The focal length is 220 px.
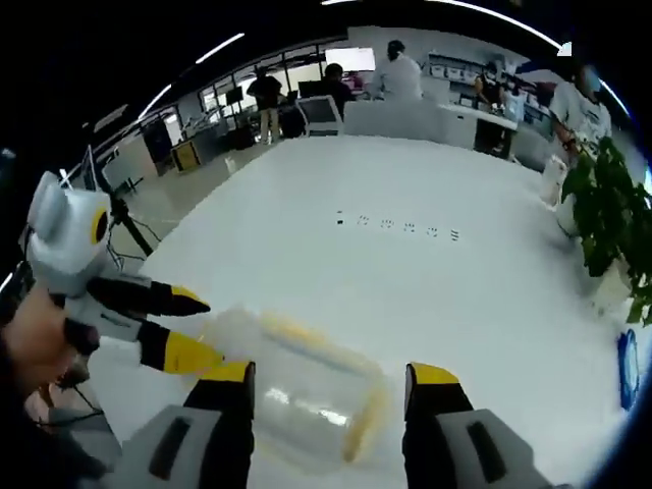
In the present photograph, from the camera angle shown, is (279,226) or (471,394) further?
(279,226)

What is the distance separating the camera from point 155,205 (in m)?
2.72

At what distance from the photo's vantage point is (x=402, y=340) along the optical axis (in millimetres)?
229

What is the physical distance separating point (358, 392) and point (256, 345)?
14.0 cm

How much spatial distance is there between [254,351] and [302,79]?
5053 millimetres

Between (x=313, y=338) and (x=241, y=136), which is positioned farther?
(x=241, y=136)

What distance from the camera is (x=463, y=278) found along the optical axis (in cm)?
27.0

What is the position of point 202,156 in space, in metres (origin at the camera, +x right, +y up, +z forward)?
(-2.563, 2.130, 3.435)

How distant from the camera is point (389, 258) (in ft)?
1.05

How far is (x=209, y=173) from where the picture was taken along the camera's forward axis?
3024 millimetres

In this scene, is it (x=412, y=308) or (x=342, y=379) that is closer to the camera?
(x=342, y=379)

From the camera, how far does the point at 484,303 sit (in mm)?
235

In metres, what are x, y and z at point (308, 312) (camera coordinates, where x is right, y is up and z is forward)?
(-0.026, -0.067, 0.276)

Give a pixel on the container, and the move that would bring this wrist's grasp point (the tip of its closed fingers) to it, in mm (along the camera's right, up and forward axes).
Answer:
[306, 382], offset (-36, -81, 85)

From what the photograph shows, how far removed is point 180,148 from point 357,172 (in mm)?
4651

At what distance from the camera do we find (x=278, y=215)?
1.459ft

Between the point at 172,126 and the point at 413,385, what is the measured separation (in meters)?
5.99

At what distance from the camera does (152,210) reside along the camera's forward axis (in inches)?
102.38
